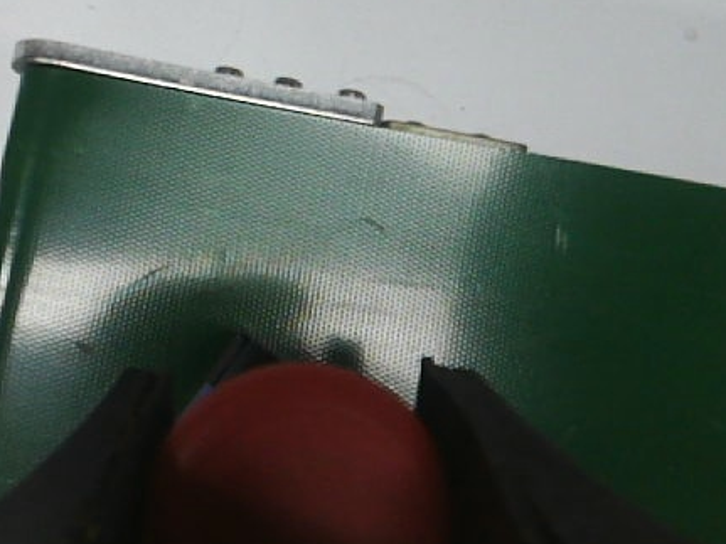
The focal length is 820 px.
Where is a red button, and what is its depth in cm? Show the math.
Position in the image: (298, 517)
Opposite edges: (145, 519), (447, 519)
Span in the image = 447 - 145 = 302 px
Real span ≈ 3.8 cm
Depth = focal length * real span / span in the image = 820 * 3.8 / 302 = 10.3 cm
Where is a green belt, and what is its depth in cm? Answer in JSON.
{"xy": [592, 307], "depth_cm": 17.7}
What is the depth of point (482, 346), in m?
0.175
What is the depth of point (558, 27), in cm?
25.8
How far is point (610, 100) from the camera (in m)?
0.256
